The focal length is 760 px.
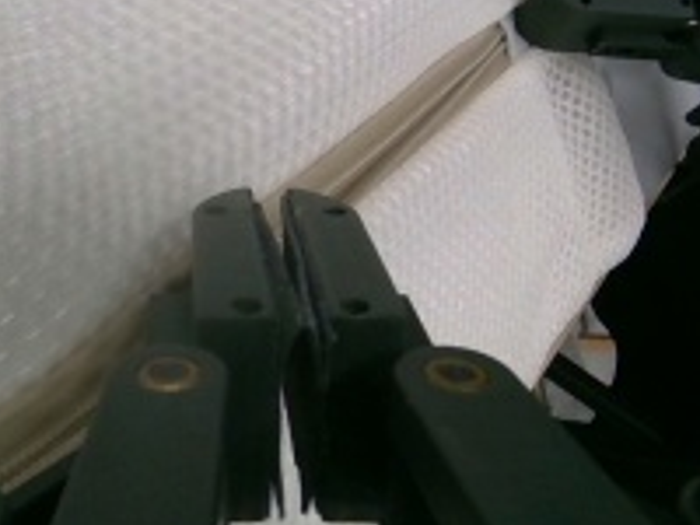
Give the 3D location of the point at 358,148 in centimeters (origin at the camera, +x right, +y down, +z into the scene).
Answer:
(0.1, -2.6, 17.2)

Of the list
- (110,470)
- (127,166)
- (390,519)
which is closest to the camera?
(110,470)

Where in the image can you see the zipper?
(407, 131)

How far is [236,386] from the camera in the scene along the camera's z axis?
0.261ft

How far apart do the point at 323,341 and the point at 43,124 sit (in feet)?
0.201

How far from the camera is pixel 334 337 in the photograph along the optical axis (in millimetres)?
79

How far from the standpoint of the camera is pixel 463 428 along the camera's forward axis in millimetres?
67

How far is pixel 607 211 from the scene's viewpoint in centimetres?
25.1

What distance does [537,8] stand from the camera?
0.221m

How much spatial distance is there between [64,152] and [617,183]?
18.9 cm

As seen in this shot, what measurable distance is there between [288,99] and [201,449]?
101mm

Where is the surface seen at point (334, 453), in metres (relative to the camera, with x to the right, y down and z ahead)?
(-0.002, 0.020, 0.082)

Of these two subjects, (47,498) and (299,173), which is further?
(299,173)

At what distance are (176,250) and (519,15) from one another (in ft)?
0.495

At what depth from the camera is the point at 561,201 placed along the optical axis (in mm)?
237

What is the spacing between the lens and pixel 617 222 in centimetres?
25.4

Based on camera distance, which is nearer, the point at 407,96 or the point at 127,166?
the point at 127,166

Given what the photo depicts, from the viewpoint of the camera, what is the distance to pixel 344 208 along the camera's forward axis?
10.5 centimetres
